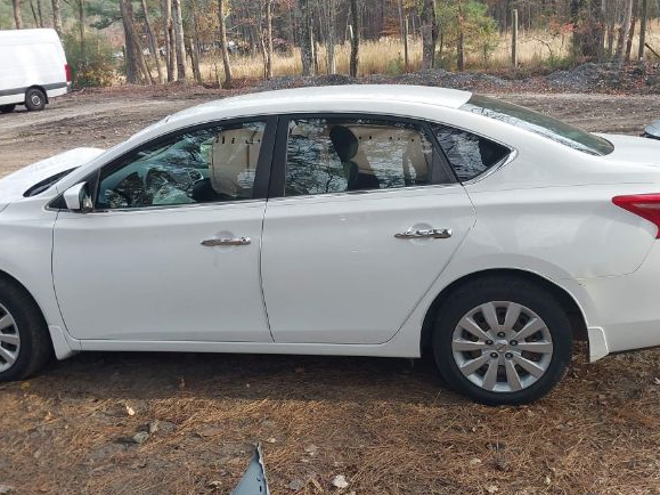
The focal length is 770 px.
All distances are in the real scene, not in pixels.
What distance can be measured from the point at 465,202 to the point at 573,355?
4.89 feet

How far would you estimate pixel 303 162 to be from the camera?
13.9 ft

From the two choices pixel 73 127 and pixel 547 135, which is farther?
pixel 73 127

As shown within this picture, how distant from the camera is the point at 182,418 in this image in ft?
13.8

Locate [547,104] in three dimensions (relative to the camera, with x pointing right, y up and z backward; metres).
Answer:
(4.60, 3.02, -16.32)

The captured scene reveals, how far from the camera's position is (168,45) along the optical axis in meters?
32.5

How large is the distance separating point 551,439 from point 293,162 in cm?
198

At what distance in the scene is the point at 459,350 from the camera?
4.08 metres

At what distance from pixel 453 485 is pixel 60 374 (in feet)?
8.55

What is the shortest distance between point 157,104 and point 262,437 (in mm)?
18230

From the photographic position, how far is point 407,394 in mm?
4350

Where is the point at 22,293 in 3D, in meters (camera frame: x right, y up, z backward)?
(-1.83, -0.27, -4.50)

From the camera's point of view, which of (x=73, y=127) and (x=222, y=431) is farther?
(x=73, y=127)

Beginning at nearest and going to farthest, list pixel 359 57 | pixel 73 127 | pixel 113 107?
pixel 73 127 → pixel 113 107 → pixel 359 57

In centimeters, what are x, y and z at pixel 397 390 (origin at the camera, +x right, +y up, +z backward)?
(38, -82, -440)

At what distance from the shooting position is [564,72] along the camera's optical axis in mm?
20682

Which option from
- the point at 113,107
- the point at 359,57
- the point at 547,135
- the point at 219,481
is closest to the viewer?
the point at 219,481

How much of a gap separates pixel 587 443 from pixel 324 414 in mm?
1356

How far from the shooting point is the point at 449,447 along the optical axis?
3.81 meters

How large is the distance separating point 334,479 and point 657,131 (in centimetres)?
646

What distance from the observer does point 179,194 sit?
4364mm

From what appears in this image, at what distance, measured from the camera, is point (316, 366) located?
189 inches

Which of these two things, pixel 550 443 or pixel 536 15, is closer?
pixel 550 443
